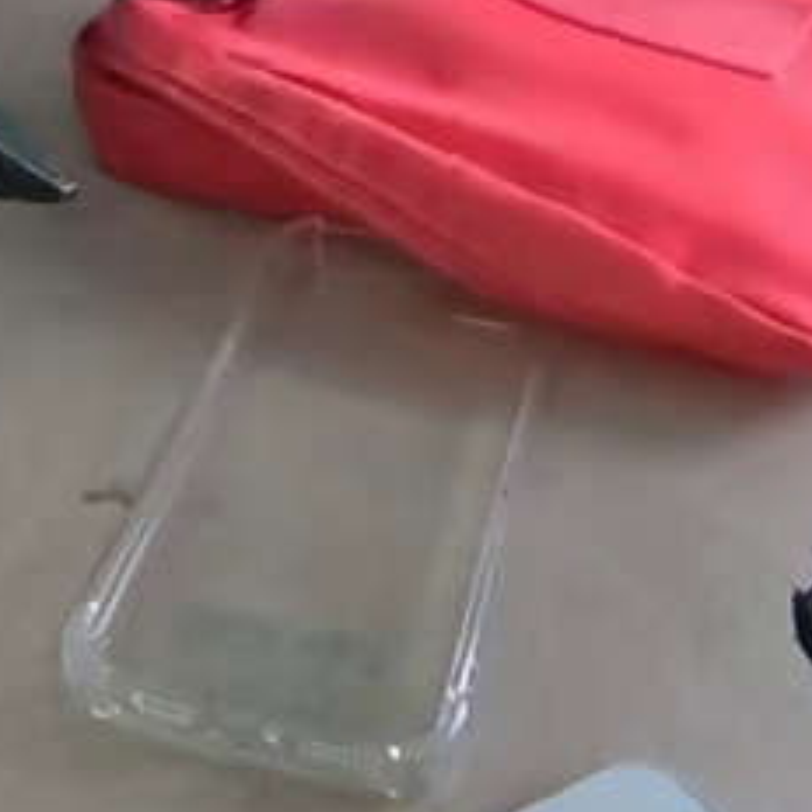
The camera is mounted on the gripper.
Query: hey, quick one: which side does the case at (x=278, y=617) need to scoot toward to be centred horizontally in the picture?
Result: Right
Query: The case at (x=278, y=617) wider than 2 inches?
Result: Yes
